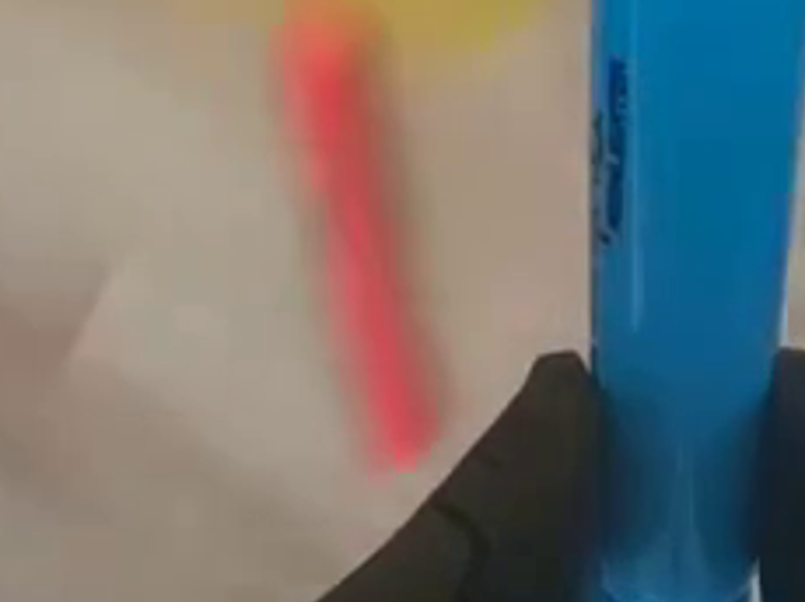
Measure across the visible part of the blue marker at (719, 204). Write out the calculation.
Physical span ~ 1.6 cm
Opposite edges: (591, 199), (794, 208)
Span in pixels = sqrt((794 - 591)**2 + (208 - 199)**2) = 203 px
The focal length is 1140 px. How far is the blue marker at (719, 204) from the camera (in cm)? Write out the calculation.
Distance = focal length * physical span / span in pixels = 1140 * 1.6 / 203 = 9.0 cm
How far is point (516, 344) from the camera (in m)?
0.300
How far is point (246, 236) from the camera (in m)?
0.305
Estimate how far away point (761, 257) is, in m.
0.090
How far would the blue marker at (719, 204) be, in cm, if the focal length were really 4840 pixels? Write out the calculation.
Distance = focal length * physical span / span in pixels = 4840 * 1.6 / 203 = 38.1 cm
